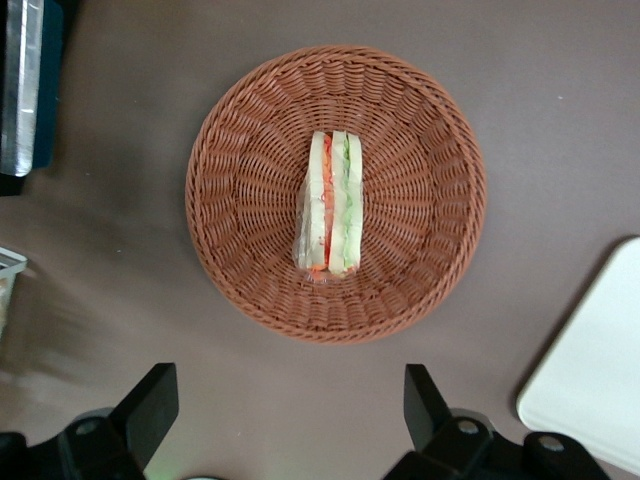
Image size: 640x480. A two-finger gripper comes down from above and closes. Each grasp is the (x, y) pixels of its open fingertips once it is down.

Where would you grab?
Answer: [[290, 202], [379, 211]]

